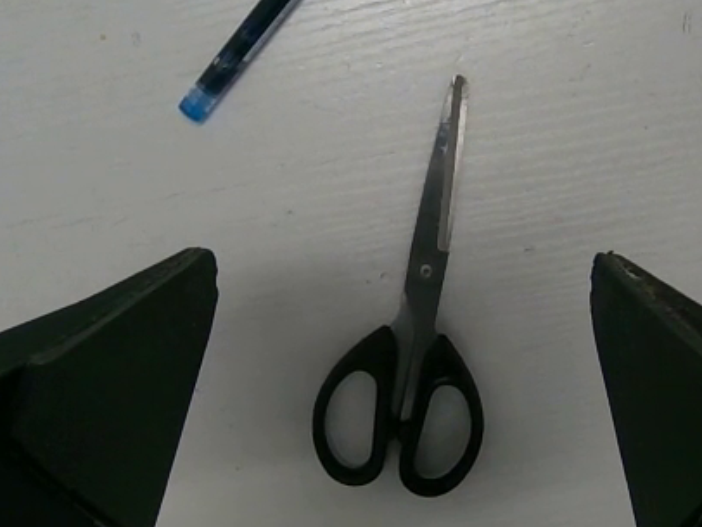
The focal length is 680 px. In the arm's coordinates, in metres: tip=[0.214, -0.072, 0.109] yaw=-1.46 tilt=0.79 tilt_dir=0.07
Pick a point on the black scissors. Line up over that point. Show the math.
Black scissors: at (412, 360)
Going straight down, the gripper lands at: (400, 207)
Offset right in the picture ~ 0.005 m
Offset up in the picture ~ -0.057 m
Picture right, in the arm's axes = (cos(yaw), sin(yaw)) = (cos(-1.46), sin(-1.46)) = (0.111, -0.994)
Picture up, in the arm's axes = (-sin(yaw), cos(yaw)) = (0.994, 0.111)
Move = offset right * picture right + offset up * picture up = 0.005 * (0.111, -0.994) + (-0.057) * (0.994, 0.111) = (-0.056, -0.011) m
Target = tip + move = (0.214, -0.072) + (-0.056, -0.011) = (0.158, -0.083) m
Length of the move = sqrt((-0.056)**2 + (-0.011)**2) = 0.057 m
Lined up before moving (within 0.02 m)? 0.057 >= 0.02, so no
